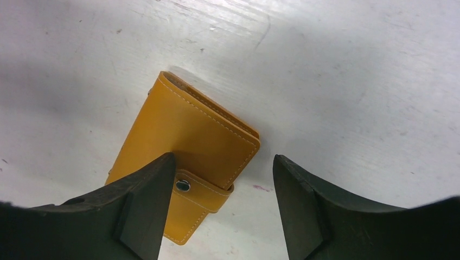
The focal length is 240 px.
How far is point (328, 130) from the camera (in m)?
0.149
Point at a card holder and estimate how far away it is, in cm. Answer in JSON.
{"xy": [184, 125], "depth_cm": 14.1}
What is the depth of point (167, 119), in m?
0.142
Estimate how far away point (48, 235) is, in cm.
4.8
